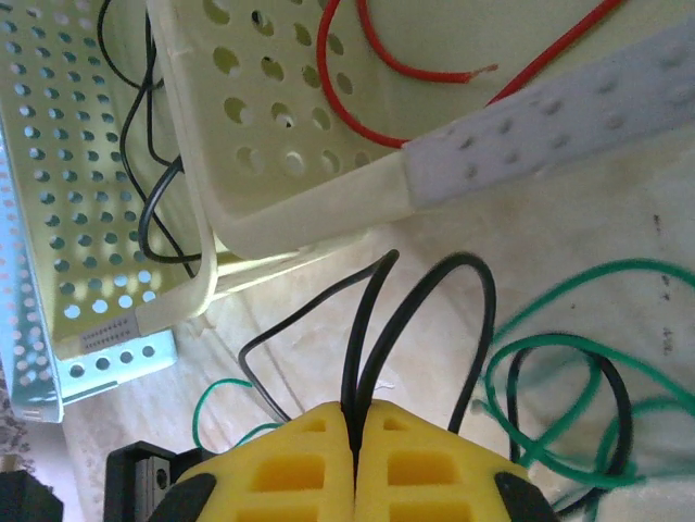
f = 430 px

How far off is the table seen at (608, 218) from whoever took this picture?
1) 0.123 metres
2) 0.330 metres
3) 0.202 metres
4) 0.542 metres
1
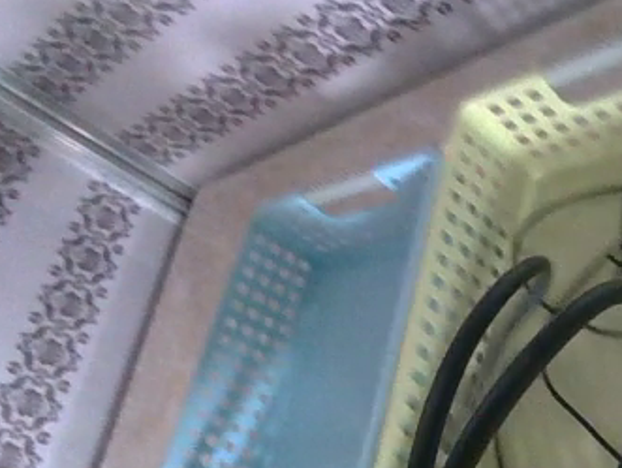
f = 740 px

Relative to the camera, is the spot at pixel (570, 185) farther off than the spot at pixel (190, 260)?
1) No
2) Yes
1
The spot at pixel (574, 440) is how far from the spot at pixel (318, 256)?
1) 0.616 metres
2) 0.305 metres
2
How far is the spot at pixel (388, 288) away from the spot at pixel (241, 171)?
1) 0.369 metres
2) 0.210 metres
1
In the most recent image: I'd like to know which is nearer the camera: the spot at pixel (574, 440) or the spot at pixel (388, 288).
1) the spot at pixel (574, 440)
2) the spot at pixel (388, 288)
1
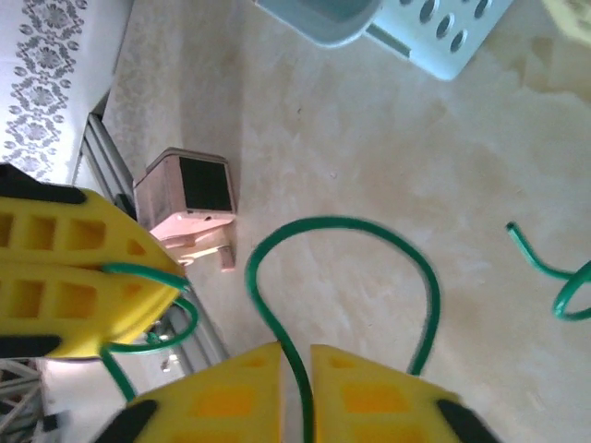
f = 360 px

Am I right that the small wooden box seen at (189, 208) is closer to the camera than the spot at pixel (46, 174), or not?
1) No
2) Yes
2
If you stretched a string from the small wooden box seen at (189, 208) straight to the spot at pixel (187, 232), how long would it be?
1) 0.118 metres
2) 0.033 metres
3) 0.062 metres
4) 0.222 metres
2
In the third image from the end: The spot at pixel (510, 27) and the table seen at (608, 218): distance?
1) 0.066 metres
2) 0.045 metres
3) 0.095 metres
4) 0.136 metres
1
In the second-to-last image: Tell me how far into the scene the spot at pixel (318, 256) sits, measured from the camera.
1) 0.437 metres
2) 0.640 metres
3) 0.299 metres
2
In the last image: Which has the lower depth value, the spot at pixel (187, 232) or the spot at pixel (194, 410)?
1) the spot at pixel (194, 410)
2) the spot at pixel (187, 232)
1
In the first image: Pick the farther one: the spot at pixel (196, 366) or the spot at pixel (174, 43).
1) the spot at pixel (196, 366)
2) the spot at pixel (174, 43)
1
